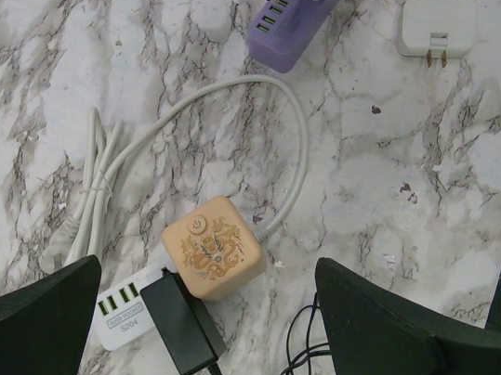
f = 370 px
If the black adapter drifted to the left in the image and the purple power strip located at (287,23) didn't move, would the two get closer horizontally? -> no
Is the purple power strip located at (287,23) in the direction the gripper goes when it moves right in the camera image? -> yes
Which side should I shove the white power strip located at (122,317) from, left or right, so it slides out of the frame across the closer side edge? -> right
